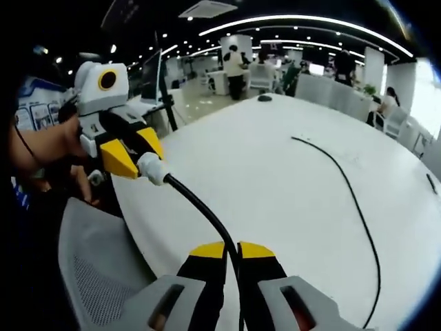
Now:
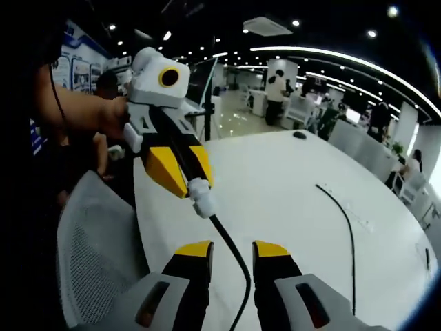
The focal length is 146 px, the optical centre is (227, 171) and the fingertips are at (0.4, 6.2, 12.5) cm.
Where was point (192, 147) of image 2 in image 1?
[139, 131]
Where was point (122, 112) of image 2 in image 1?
[77, 128]
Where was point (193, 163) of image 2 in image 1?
[141, 143]
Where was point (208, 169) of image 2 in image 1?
[157, 145]
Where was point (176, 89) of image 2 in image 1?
[116, 88]
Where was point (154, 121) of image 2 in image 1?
[103, 123]
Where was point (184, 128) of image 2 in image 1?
[131, 118]
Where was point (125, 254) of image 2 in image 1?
[127, 264]
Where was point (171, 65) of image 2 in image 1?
[107, 68]
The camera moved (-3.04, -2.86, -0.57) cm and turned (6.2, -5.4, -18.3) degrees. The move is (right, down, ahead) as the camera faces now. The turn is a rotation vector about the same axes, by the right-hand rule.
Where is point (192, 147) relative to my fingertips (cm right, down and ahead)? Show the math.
Match in image 1: (139, 131)
Lens distortion: too large to triangulate
Estimated depth ≈ 14.5 cm
Right of the camera = (x - centre x) × depth / focal length = (192 - 227) × 14.5 / 146 = -3.5 cm
Down from the camera = (y - centre y) × depth / focal length = (147 - 171) × 14.5 / 146 = -2.4 cm
From the fingertips = (right, down, depth) - fingertips = (-3.5, -2.4, 14.5) - (0.4, 6.2, 12.5) = (-3.9, -8.6, 2.0) cm
Would the fingertips close on that exact spot? no
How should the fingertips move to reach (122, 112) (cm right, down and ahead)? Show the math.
Match in image 1: (77, 128)
Lens distortion: too large to triangulate
Estimated depth ≈ 14.6 cm
Right of the camera ≈ -14.0 cm
Down from the camera ≈ -7.9 cm
From the fingertips = (right, down, depth) - fingertips = (-14.0, -7.9, 14.6) - (0.4, 6.2, 12.5) = (-14.4, -14.1, 2.1) cm
Would the fingertips close on that exact spot? no
